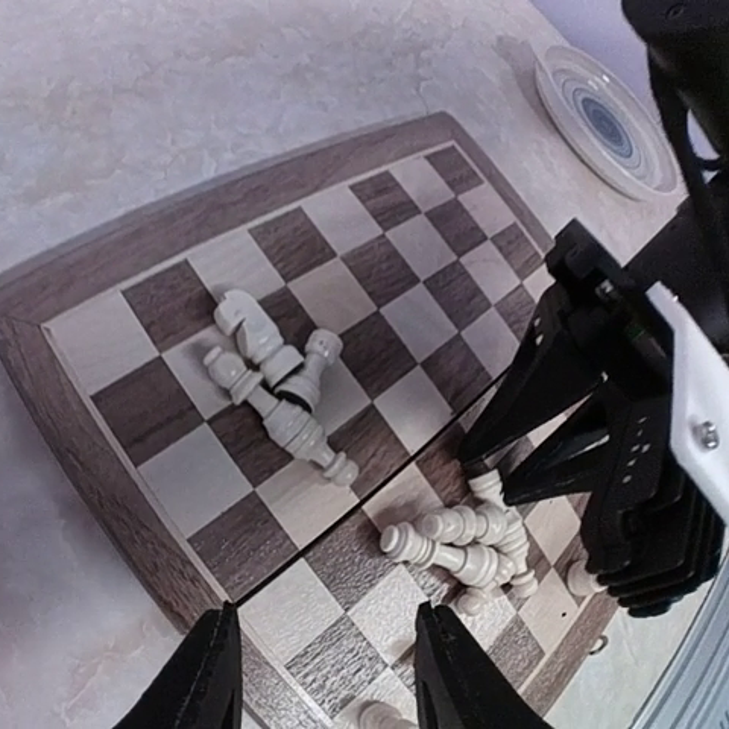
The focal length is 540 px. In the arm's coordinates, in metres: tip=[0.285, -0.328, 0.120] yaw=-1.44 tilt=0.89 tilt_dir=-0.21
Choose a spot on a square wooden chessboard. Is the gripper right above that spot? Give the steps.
Square wooden chessboard: pixel (385, 236)
Where the gripper would land: (228, 601)
Offset right in the image ~ 0.069 m
Offset up in the image ~ 0.160 m
Image right, in the arm's axes = (cos(yaw), sin(yaw)) = (cos(-1.44), sin(-1.44)) = (0.130, -0.991)
Image up, in the arm's axes = (-sin(yaw), cos(yaw)) = (0.991, 0.130)
Move = offset right * image right + offset up * image up = 0.069 * (0.130, -0.991) + 0.160 * (0.991, 0.130) = (0.168, -0.048) m
Goal = tip + move = (0.285, -0.328) + (0.168, -0.048) = (0.453, -0.376) m
Distance to move = sqrt(0.168**2 + (-0.048)**2) = 0.175 m
Lined up (within 0.02 m)? 0.175 >= 0.02, so no
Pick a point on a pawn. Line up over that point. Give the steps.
Pawn: pixel (324, 348)
Where the gripper would land: (228, 601)
Offset right in the image ~ 0.030 m
Offset up in the image ~ 0.092 m
Image right, in the arm's axes = (cos(yaw), sin(yaw)) = (cos(-1.44), sin(-1.44)) = (0.130, -0.991)
Image up, in the arm's axes = (-sin(yaw), cos(yaw)) = (0.991, 0.130)
Move = offset right * image right + offset up * image up = 0.030 * (0.130, -0.991) + 0.092 * (0.991, 0.130) = (0.095, -0.018) m
Goal = tip + move = (0.285, -0.328) + (0.095, -0.018) = (0.380, -0.346) m
Distance to move = sqrt(0.095**2 + (-0.018)**2) = 0.097 m
Lined up to begin with (within 0.02 m)? 0.097 >= 0.02, so no
